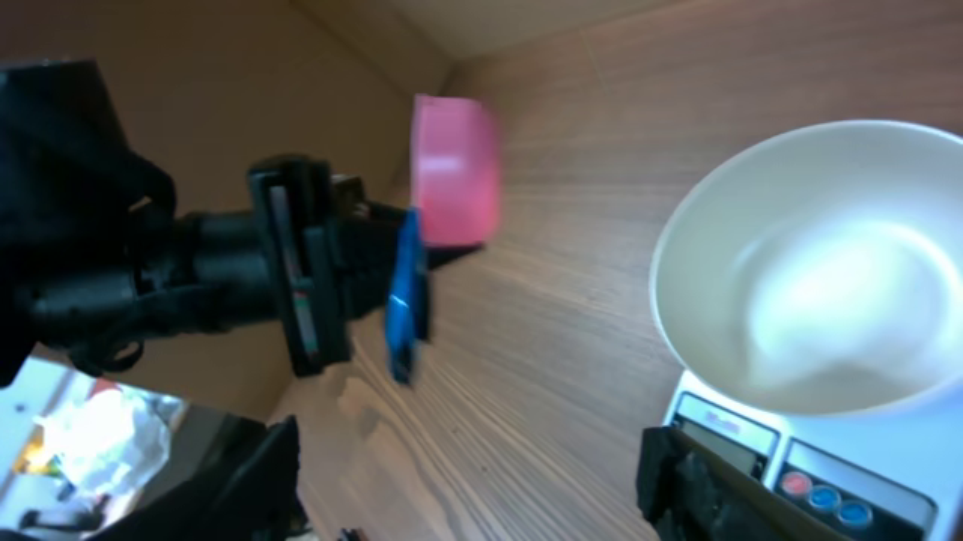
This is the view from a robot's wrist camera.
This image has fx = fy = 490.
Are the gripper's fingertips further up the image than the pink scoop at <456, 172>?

No.

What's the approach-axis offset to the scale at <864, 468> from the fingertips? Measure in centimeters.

12.5 cm.

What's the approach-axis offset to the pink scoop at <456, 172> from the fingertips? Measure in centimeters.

13.7 cm.

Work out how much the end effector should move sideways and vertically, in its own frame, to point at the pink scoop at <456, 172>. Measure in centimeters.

Left 0.9 cm and up 2.2 cm.

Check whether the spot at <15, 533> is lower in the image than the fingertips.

Yes.

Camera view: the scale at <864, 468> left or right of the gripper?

Right.

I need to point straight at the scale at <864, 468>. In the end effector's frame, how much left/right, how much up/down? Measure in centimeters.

Right 21.1 cm and down 13.7 cm.

